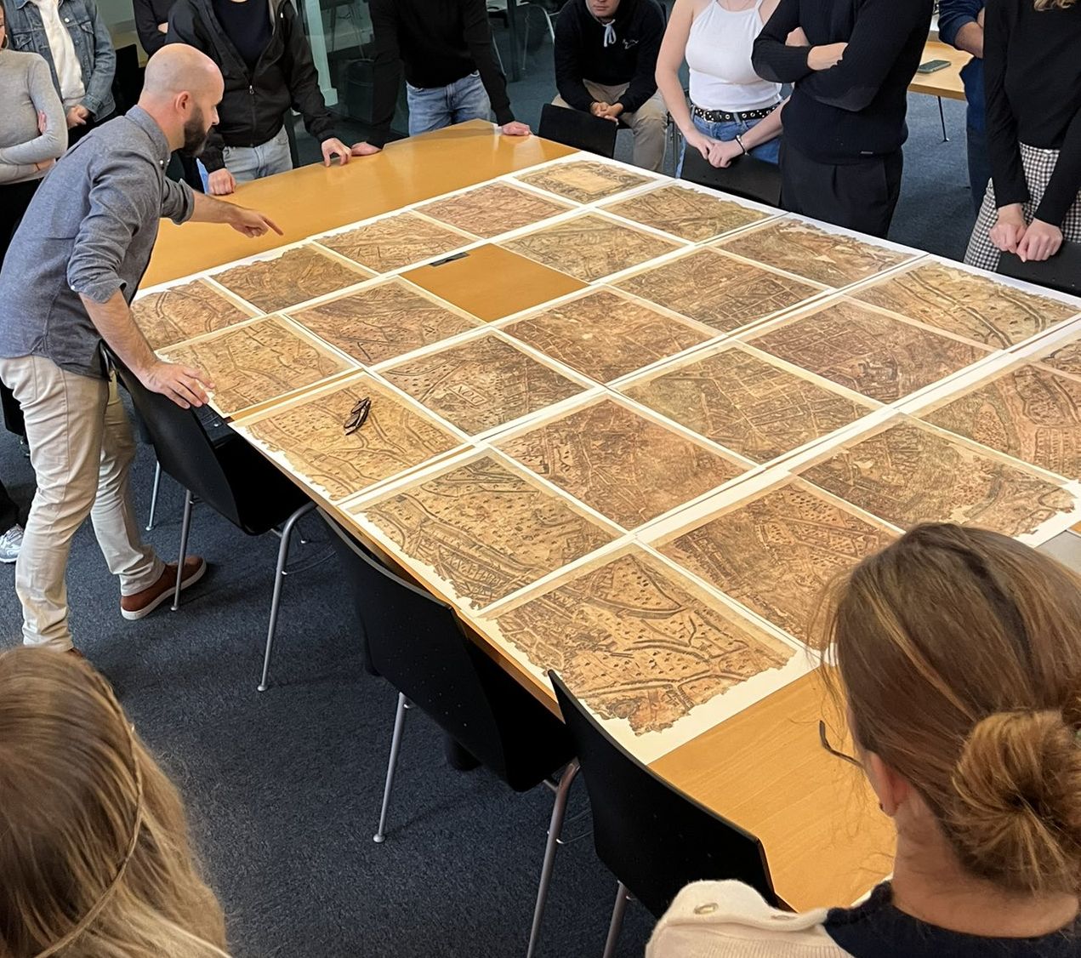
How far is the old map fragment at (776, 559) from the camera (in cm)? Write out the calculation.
Edge pixels: (659, 545), (805, 639)
Physical size ≈ 28.3 cm
Apparent size = √((805 − 659)² + (639 − 545)²) = 174 px
Focal length ≈ 1070 px
Distance from the camera = focal length × physical size / apparent size = 1070 × 28.3 / 174 = 174.0 cm
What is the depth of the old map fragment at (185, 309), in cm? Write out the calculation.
Edge pixels: (150, 344), (248, 313)
Physical size ≈ 25.9 cm
Apparent size = √((248 − 150)² + (344 − 313)²) = 103 px
Distance from the camera = focal length × physical size / apparent size = 1070 × 25.9 / 103 = 269.1 cm
